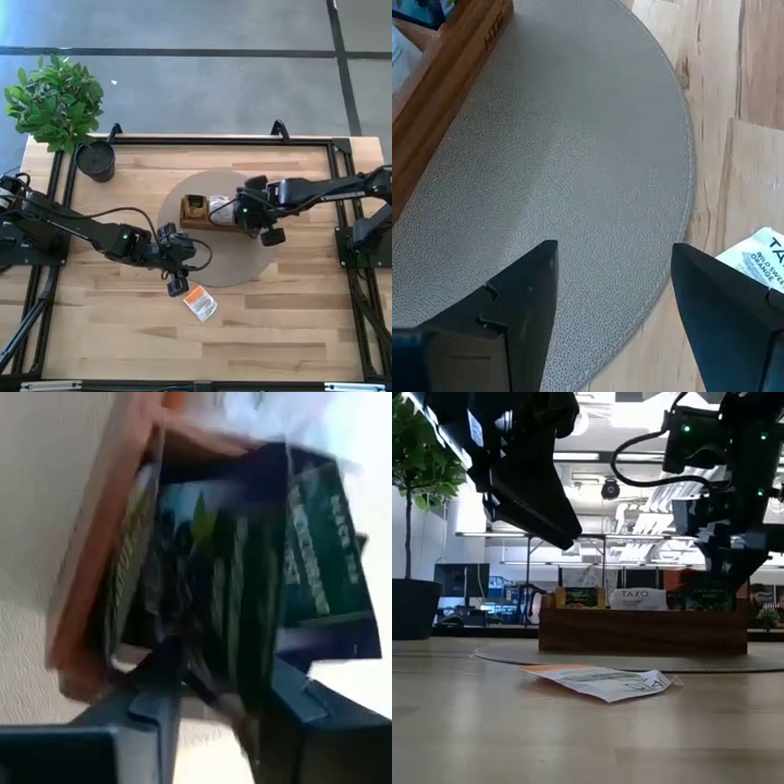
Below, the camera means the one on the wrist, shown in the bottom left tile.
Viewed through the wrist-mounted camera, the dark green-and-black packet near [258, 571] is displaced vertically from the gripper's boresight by 3.2cm up.
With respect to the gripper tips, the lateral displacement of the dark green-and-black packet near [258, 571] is 0.8cm right.
